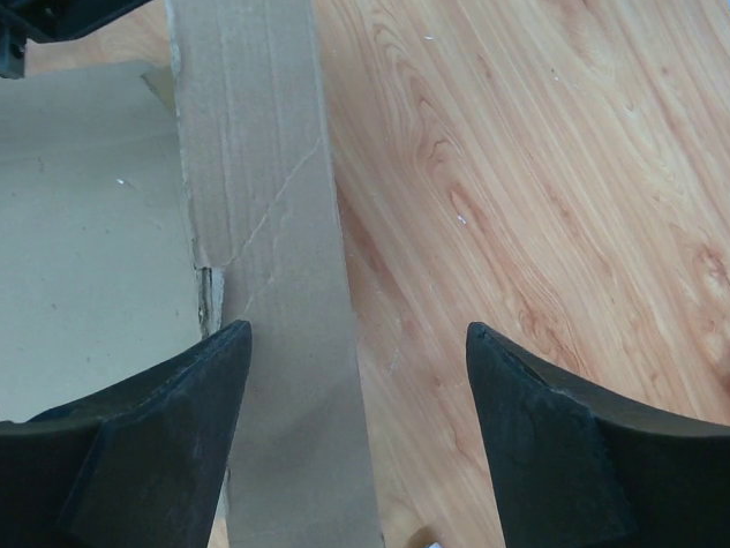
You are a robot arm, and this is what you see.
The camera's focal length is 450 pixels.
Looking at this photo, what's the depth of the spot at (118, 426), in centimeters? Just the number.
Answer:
6.9
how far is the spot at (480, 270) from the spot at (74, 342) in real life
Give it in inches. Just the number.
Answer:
13.4
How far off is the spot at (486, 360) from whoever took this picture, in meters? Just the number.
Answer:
0.127
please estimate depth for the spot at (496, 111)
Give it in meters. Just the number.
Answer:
0.406
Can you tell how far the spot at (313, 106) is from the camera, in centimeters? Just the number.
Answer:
16.5
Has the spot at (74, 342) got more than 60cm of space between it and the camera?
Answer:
no
